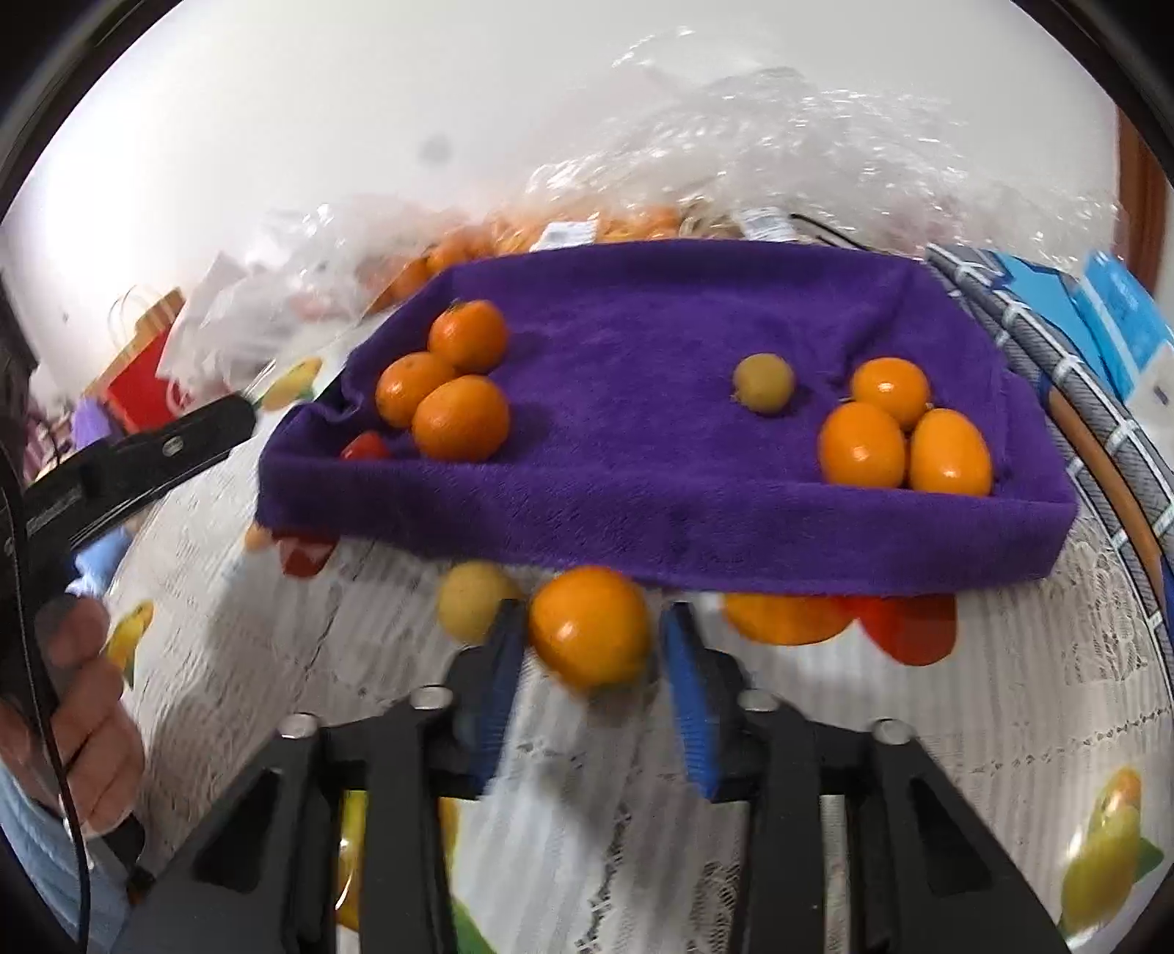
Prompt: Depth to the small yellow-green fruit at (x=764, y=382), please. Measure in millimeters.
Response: Approx. 168 millimeters

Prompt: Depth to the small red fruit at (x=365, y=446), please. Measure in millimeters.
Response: Approx. 181 millimeters

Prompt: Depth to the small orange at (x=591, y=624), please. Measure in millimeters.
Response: Approx. 106 millimeters

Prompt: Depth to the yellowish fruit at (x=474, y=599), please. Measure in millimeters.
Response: Approx. 125 millimeters

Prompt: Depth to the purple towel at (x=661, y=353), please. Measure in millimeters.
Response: Approx. 220 millimeters

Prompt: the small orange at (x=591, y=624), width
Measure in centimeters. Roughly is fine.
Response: Approx. 3 centimeters

